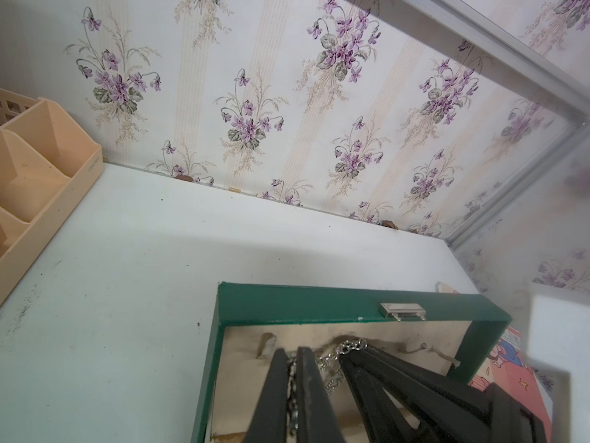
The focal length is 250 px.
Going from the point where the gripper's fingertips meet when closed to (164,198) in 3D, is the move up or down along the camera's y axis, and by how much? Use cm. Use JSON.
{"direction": "up", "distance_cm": 8.6}

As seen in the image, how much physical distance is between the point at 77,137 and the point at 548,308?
1.677 ft

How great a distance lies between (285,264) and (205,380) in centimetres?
29.6

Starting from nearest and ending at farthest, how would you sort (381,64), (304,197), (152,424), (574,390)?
(574,390) → (152,424) → (381,64) → (304,197)

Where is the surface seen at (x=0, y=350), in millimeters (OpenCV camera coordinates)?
(-274, 113, 231)

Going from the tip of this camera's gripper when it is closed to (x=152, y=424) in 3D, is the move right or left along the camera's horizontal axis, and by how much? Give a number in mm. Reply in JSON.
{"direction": "left", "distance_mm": 136}

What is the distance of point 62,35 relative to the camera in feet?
1.099

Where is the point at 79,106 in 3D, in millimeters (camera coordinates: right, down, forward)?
(-342, -170, 391)

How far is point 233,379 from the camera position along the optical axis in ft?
0.503

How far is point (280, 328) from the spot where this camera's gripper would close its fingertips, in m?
0.053

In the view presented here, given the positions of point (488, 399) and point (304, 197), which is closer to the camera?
point (488, 399)

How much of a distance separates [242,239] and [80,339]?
230mm

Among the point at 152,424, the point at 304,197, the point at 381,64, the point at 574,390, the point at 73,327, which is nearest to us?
the point at 574,390

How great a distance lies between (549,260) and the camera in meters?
0.568

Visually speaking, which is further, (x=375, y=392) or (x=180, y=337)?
(x=180, y=337)

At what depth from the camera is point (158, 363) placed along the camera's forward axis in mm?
271

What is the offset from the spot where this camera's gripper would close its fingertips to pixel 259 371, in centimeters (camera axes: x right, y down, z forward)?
(-2.3, 4.0, 6.3)

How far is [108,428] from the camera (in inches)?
8.92

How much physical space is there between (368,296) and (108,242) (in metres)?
0.345

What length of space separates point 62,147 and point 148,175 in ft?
0.374

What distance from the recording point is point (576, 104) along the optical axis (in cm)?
47.1

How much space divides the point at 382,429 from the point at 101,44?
51.4 centimetres

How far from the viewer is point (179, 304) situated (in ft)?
1.049

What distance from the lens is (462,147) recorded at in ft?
1.814

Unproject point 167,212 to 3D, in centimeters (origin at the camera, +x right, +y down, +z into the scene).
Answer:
(-20.6, -1.4, 40.3)

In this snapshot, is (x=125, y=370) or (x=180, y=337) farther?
(x=180, y=337)

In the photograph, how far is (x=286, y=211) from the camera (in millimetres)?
522
